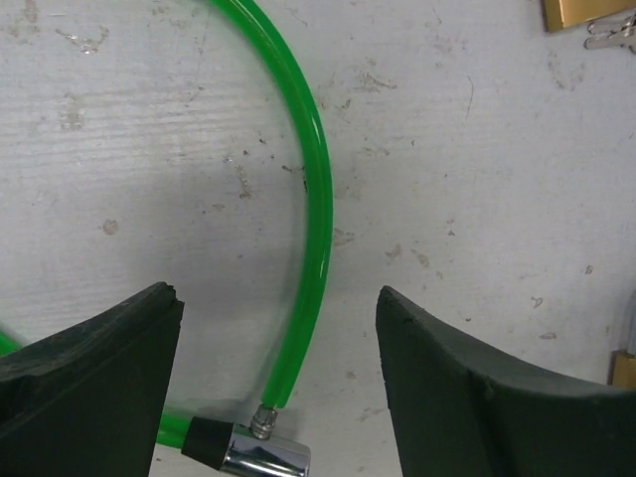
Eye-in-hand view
[INFO] depth of point (x=16, y=63): 163 millimeters
[INFO] straight-line distance point (x=211, y=310) to point (x=256, y=420): 56 millimeters
[INFO] lens-to-point (x=312, y=273) distance: 202 millimeters
[INFO] point (x=211, y=310) distance from lens: 200 millimeters
